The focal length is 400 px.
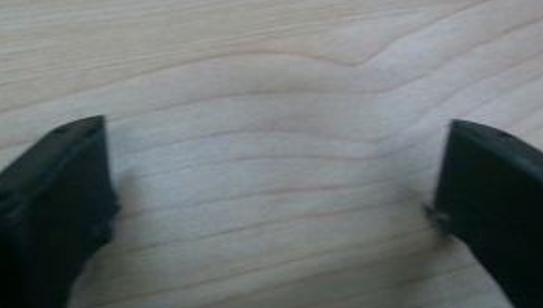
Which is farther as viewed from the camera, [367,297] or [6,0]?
[6,0]

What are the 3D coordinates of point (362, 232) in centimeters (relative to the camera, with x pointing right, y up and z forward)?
(2.2, -1.9, 10.2)

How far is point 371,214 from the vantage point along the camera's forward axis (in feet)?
0.341

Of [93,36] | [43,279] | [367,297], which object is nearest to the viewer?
[43,279]

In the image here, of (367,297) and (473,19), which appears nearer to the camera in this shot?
(367,297)

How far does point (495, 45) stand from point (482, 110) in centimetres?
2.5

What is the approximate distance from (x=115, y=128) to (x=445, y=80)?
0.315ft

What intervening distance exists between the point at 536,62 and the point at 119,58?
4.95 inches

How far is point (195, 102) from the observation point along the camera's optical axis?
112 mm

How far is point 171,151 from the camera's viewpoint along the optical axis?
10.6 cm

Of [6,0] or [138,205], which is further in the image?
[6,0]

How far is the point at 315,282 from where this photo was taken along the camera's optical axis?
0.097 meters

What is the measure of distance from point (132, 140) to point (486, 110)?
9.9cm

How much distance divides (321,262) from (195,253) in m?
0.030

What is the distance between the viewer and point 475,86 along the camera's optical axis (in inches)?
4.78

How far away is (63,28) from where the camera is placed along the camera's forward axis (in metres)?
0.118

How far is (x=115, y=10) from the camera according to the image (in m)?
0.123

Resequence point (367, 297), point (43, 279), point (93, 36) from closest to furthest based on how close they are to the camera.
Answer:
point (43, 279)
point (367, 297)
point (93, 36)

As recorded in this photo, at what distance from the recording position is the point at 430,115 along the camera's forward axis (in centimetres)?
11.6

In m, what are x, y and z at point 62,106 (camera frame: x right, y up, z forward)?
(-0.059, 0.013, 0.108)

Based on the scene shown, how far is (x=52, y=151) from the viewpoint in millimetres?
72

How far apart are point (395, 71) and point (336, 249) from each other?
2.21 inches

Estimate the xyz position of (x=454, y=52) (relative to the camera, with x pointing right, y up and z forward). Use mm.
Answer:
(56, 31, 126)
